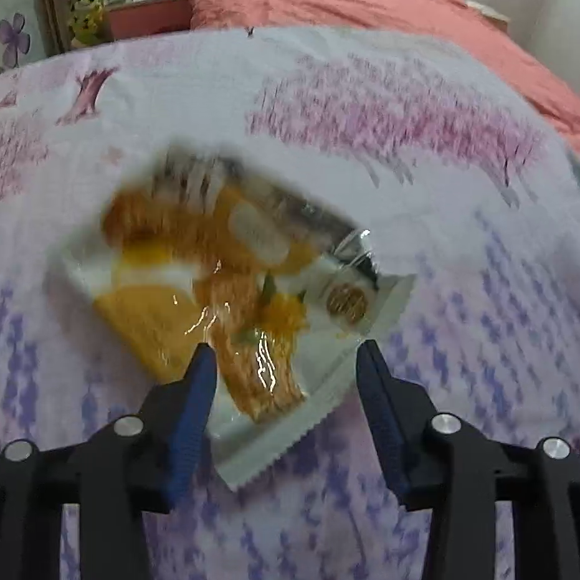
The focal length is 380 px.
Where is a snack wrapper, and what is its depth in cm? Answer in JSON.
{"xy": [205, 250], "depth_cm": 15.5}
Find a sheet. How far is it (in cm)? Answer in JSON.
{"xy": [361, 109], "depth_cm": 27.3}
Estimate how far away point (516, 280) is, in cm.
18.3
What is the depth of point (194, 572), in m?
0.097
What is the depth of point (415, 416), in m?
0.080
